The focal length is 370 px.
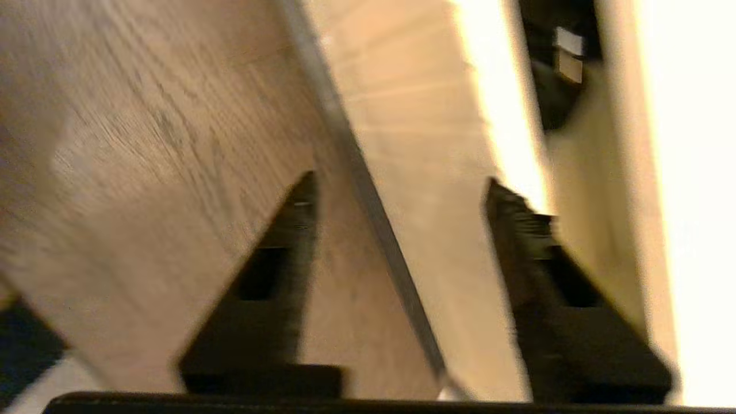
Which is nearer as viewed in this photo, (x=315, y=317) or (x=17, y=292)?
(x=17, y=292)

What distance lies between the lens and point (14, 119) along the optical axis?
15.62 inches

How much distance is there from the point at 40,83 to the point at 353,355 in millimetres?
561

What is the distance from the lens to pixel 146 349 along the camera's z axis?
498 millimetres

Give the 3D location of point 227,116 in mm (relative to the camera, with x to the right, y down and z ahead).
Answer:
(-184, -118, 478)

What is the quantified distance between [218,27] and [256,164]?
173mm

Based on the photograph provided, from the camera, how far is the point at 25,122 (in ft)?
1.314

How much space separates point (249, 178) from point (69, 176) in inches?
7.94

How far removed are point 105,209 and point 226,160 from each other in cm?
15.4

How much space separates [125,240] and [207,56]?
0.254 meters

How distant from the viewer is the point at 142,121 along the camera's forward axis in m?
0.443

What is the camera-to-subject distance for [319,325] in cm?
59.4

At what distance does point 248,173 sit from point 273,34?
0.185 metres

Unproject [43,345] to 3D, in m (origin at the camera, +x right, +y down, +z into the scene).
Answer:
(-0.397, 0.169, 0.444)

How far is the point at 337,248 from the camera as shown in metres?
0.577

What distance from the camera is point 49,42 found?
39.4cm

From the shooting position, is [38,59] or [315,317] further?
[315,317]

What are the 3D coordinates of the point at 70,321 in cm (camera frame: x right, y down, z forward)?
(-37.3, 14.3, 45.4)

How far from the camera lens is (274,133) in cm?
50.5

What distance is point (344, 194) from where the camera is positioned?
0.562 metres
